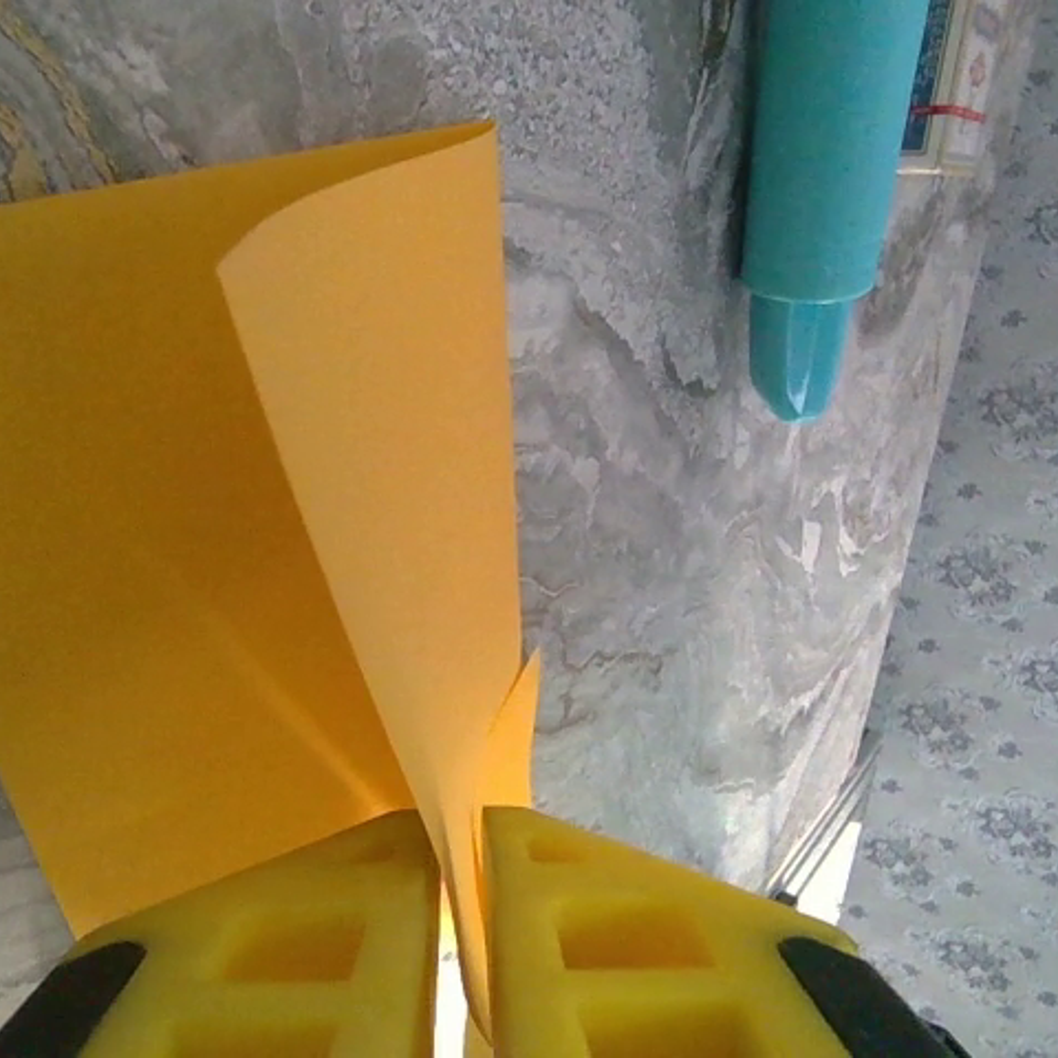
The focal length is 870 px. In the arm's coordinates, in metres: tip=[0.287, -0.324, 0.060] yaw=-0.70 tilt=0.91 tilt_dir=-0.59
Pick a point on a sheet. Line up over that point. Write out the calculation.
Sheet: at (173, 552)
Where the gripper would land: (233, 734)
Error right in the picture ≈ -0.004 m
Error up in the picture ≈ 0.027 m
Picture right, in the arm's axes = (cos(yaw), sin(yaw)) = (cos(-0.70), sin(-0.70)) = (0.765, -0.644)
Picture up, in the arm's axes = (-sin(yaw), cos(yaw)) = (0.644, 0.765)
Move = error right × picture right + error up × picture up = -0.004 × (0.765, -0.644) + 0.027 × (0.644, 0.765) = (0.014, 0.023) m
Target = tip + move = (0.287, -0.324) + (0.014, 0.023) = (0.301, -0.301) m
Distance to move = √(0.014² + 0.023²) = 0.027 m
Lined up before the move (within 0.02 m)? 0.027 ≥ 0.02, so no
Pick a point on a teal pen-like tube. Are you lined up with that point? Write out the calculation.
Teal pen-like tube: at (823, 197)
Where the gripper would land: (233, 734)
Error right in the picture ≈ 0.160 m
Error up in the picture ≈ 0.067 m
Picture right, in the arm's axes = (cos(yaw), sin(yaw)) = (cos(-0.70), sin(-0.70)) = (0.765, -0.644)
Picture up, in the arm's axes = (-sin(yaw), cos(yaw)) = (0.644, 0.765)
Move = error right × picture right + error up × picture up = 0.160 × (0.765, -0.644) + 0.067 × (0.644, 0.765) = (0.166, -0.052) m
Target = tip + move = (0.287, -0.324) + (0.166, -0.052) = (0.453, -0.376) m
Distance to move = √(0.166² + (-0.052)²) = 0.174 m
Lined up (within 0.02 m)? 0.174 ≥ 0.02, so no
